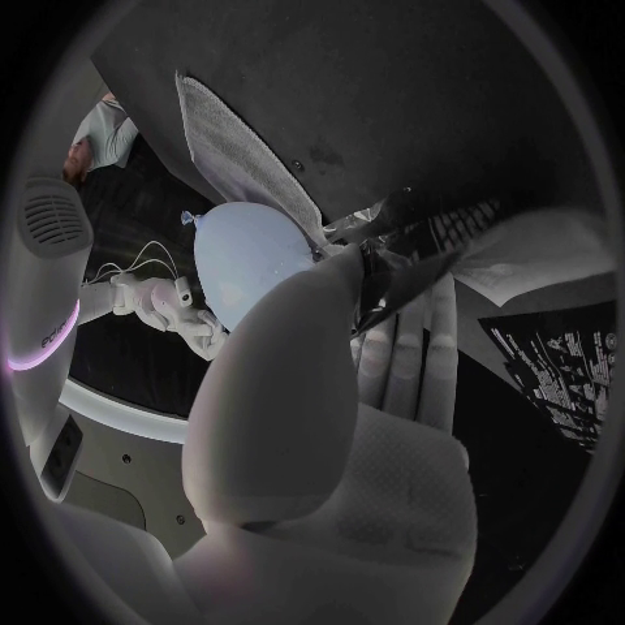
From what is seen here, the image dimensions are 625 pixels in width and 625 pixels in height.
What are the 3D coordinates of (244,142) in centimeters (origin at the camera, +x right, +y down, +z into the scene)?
(-6.4, -12.6, 12.7)

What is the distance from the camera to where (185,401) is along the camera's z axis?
133.4 centimetres

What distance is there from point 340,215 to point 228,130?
0.416 feet

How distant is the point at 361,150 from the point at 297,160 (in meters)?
0.062

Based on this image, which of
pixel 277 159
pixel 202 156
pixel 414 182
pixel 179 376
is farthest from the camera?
pixel 179 376

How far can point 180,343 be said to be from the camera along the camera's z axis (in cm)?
116.6

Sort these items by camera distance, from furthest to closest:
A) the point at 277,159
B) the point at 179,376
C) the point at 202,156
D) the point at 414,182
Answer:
the point at 179,376, the point at 202,156, the point at 277,159, the point at 414,182

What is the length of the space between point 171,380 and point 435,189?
1.796 metres

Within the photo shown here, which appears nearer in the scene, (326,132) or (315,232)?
(326,132)

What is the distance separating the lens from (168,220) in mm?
905

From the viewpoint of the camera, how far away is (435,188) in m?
0.075

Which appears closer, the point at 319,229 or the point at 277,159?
the point at 277,159

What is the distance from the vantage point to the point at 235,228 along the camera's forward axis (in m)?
0.191

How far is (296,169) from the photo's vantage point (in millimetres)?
138

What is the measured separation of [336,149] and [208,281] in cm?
19.5

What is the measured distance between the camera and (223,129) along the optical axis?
0.117m

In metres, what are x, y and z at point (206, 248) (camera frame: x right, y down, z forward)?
(-0.134, -0.066, 0.192)

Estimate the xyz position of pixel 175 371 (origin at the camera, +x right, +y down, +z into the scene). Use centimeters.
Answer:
(-117.8, 39.7, 119.9)

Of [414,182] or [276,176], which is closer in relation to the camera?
[414,182]

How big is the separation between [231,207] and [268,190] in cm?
5.1

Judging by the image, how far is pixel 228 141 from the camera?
133 mm

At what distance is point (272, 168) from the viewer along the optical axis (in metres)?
0.147
